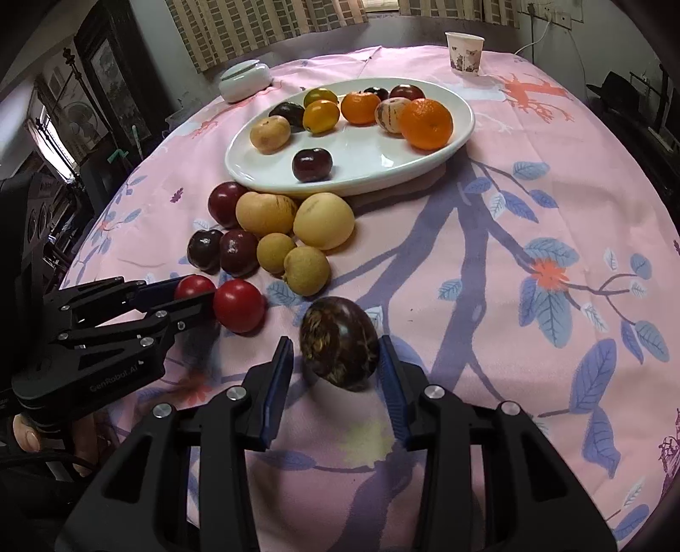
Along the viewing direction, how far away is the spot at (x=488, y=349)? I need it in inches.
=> 4.5 inches
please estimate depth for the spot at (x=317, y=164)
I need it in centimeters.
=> 19.4 centimeters
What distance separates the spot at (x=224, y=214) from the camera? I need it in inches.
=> 7.6 inches
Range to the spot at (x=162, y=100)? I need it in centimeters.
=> 112.0 centimeters
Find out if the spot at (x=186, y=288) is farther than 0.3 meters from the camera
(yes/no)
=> No
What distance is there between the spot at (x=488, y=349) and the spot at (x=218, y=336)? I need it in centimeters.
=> 16.1 centimeters
